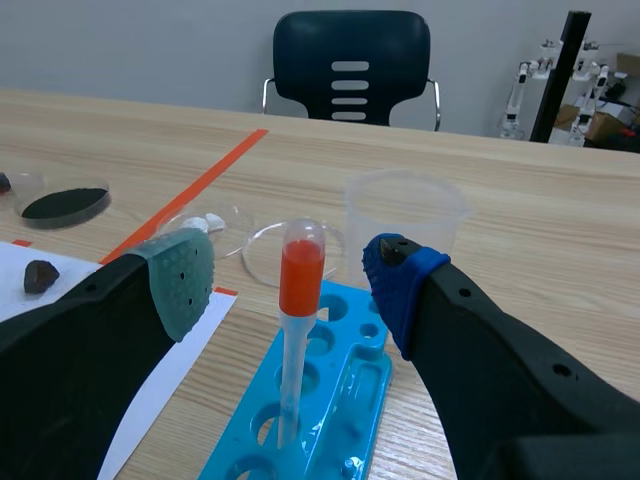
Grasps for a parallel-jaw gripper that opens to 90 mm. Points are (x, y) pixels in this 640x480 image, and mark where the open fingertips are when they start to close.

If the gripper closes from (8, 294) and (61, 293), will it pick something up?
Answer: No

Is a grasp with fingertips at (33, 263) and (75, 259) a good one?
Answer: No

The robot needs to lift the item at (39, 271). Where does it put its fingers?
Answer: [[15, 284], [69, 281]]

